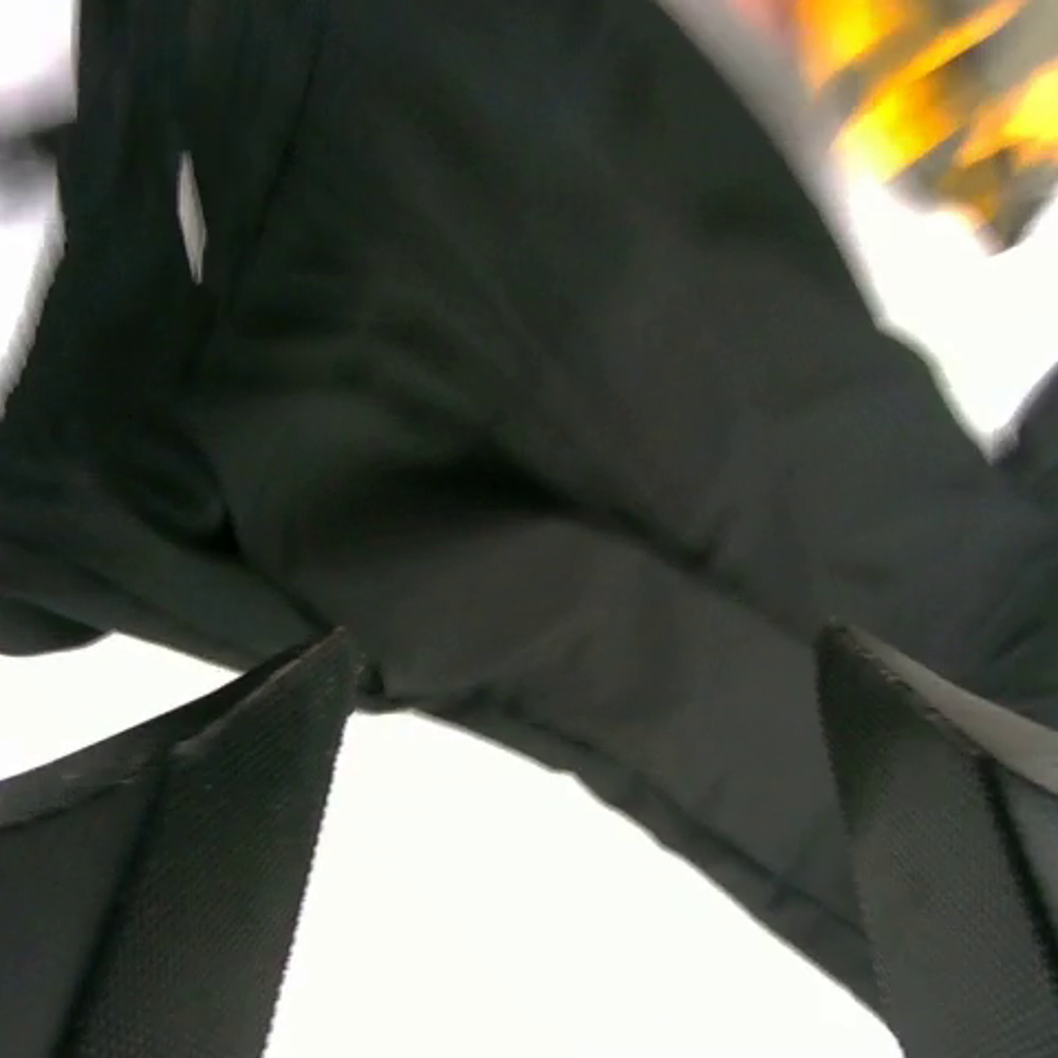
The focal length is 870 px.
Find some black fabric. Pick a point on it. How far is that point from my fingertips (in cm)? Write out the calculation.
Where the fingertips would meet: pixel (575, 640), depth ≈ 14.9 cm
Black fabric: pixel (525, 391), depth ≈ 28.5 cm
Ahead = object depth − fingertip depth = 28.5 − 14.9 = 13.6 cm
Right of the fingertips ≈ -1.8 cm
Down from the fingertips ≈ -6.5 cm
Total distance = √(ahead² + right² + down²) = √(13.6² + (-1.8)² + (-6.5)²) = 15.2 cm
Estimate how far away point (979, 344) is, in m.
0.45
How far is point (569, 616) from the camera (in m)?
0.32
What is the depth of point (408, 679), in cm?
28.9
